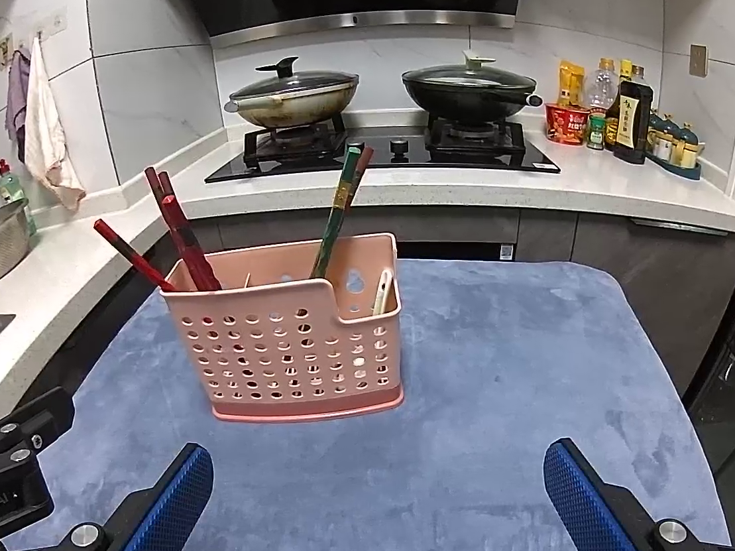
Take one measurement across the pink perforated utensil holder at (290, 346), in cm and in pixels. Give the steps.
Real size ~ 15.9 cm
Edge pixels: (276, 244), (296, 421)
Size in pixels = sqrt((296 - 276)**2 + (421 - 244)**2) = 178 px
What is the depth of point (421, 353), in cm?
42.9
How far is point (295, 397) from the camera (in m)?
0.352
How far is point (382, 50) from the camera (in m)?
0.997
